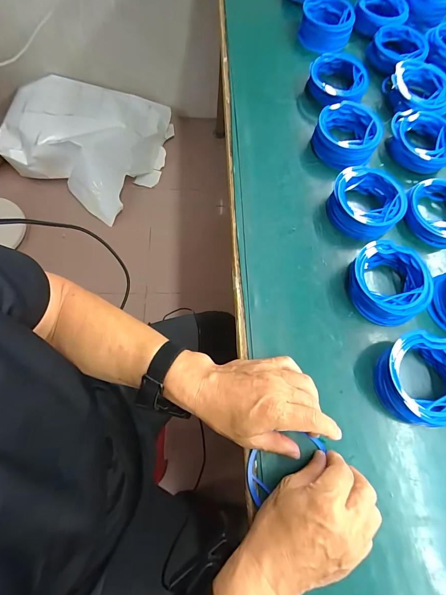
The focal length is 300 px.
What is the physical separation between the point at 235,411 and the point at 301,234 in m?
0.27

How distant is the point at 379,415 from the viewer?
0.36 meters

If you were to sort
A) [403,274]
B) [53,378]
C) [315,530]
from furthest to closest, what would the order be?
[403,274], [53,378], [315,530]

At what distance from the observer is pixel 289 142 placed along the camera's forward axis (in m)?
0.49

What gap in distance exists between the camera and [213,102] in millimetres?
1318

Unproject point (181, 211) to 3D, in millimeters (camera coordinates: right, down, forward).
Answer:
(-194, -409, 1412)

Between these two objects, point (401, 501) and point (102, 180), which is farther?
point (102, 180)

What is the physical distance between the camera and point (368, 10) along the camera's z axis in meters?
0.56

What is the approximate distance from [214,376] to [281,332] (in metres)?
0.11

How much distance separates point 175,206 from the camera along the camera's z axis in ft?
4.59

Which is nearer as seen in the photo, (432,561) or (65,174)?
(432,561)

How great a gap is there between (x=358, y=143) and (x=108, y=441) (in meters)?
0.56

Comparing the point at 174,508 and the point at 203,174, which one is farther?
the point at 203,174

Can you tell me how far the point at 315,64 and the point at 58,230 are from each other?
42.75 inches

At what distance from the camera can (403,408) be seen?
34.6 cm

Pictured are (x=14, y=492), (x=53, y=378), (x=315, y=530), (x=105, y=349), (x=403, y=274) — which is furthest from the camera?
(x=403, y=274)

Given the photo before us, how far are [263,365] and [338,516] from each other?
0.14m

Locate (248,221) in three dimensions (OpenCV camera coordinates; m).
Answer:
(0.038, -0.113, 0.442)

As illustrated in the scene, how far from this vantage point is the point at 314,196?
45.9 cm

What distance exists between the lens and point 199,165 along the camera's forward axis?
1.43 meters

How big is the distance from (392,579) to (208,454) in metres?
0.78

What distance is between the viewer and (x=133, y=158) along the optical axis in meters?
1.23

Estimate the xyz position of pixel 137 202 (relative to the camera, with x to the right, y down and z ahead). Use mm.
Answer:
(-393, -443, 1377)
